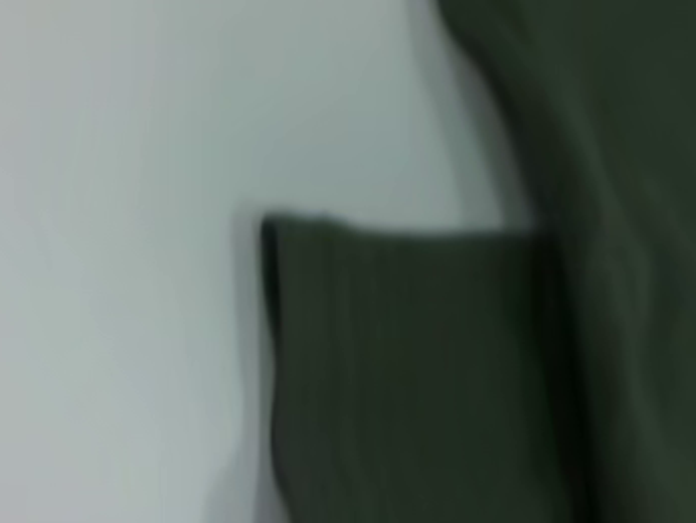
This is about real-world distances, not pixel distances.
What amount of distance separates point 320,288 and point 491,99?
85 millimetres

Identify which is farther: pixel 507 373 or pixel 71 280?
pixel 507 373

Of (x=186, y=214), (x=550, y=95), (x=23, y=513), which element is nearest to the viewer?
(x=23, y=513)

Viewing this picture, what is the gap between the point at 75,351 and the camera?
21.6 cm

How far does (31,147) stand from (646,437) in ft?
0.494

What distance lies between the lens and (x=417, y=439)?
0.821 ft

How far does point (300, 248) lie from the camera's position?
25.3 cm

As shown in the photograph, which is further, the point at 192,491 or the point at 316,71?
the point at 316,71

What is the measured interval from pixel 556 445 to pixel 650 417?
1.11 inches

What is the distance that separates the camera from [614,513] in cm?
26.7

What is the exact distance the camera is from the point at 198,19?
26.8 cm

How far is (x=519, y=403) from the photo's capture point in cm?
27.2

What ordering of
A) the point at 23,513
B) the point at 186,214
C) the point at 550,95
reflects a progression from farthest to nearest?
the point at 550,95 → the point at 186,214 → the point at 23,513

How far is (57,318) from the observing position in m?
0.217

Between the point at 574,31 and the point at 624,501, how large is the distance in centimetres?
13.3

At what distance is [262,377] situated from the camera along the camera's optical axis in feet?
0.773

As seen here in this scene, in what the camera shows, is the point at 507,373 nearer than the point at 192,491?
No

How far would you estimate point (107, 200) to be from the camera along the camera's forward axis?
0.768 ft

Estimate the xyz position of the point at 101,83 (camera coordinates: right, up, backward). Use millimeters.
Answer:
(-50, 36, -246)

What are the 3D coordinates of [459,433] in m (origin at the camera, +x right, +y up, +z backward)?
(0.023, -0.036, -0.258)

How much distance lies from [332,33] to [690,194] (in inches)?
4.31

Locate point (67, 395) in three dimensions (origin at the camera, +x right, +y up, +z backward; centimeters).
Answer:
(-4.9, -2.3, -21.1)

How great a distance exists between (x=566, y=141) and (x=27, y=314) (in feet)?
0.496
